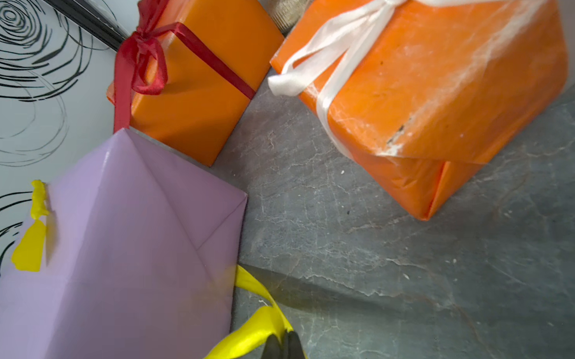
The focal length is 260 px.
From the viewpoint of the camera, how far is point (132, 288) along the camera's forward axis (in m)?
0.165

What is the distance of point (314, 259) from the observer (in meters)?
0.204

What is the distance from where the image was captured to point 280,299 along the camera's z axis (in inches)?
8.24

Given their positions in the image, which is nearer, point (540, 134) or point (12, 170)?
point (540, 134)

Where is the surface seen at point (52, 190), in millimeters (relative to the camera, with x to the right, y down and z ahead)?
(-206, 9, 223)

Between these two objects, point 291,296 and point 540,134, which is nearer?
point 540,134

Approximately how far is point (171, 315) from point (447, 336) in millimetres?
176

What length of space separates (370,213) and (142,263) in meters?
0.164

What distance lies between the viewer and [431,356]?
141mm

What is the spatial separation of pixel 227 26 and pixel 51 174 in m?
0.598

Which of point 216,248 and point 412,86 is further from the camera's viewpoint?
point 216,248

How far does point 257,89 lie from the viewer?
0.338 meters

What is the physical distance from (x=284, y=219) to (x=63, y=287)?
0.519ft

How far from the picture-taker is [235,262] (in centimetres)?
24.1

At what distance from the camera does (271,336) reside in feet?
0.287

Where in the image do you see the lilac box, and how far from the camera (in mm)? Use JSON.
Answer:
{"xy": [109, 272], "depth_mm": 157}

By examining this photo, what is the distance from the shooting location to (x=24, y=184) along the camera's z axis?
0.559m

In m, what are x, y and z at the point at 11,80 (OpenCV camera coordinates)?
(-0.594, -0.198, 0.558)

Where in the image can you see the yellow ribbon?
(234, 345)
